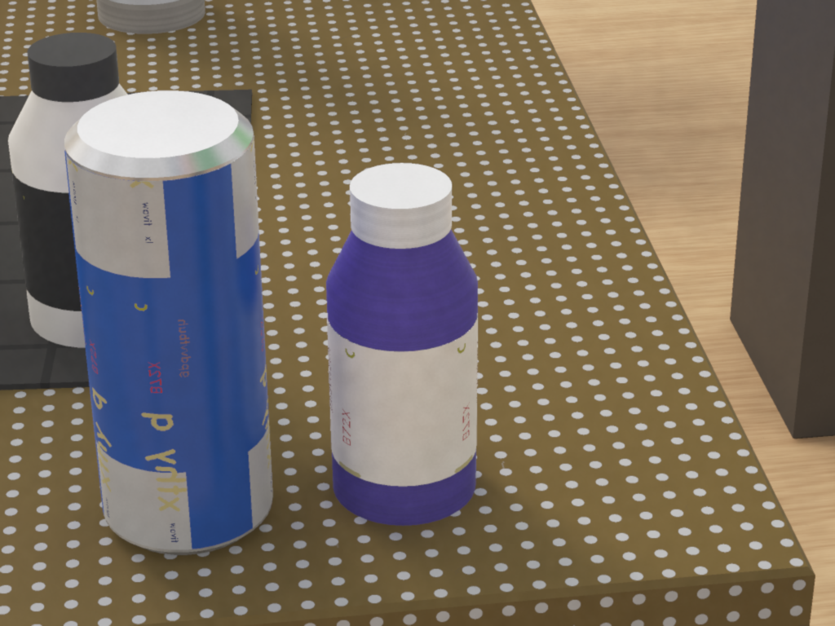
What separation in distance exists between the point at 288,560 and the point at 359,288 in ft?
0.29

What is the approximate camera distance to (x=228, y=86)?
0.91 metres

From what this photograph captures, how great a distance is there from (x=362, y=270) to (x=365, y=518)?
0.281 ft

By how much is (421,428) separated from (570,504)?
60 mm

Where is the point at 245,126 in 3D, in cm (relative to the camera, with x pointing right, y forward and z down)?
(-4.9, 55.5, -5.2)

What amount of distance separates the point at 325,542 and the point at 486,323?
0.14 m

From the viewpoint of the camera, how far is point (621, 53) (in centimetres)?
294.5

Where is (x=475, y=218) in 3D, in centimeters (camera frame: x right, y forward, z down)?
(2.3, 79.2, -3.8)

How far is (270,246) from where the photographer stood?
0.77 meters

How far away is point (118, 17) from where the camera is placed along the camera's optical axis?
96.2cm

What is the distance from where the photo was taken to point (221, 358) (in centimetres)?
56.7

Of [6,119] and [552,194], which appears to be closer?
[552,194]

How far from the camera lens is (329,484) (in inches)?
24.91

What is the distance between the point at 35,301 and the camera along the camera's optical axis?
0.70m

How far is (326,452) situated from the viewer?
2.127 feet

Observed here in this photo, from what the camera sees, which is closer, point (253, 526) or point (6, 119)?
point (253, 526)

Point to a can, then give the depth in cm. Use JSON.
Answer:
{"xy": [173, 317], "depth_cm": 55.4}

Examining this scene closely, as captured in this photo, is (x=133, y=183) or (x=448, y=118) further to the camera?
(x=448, y=118)
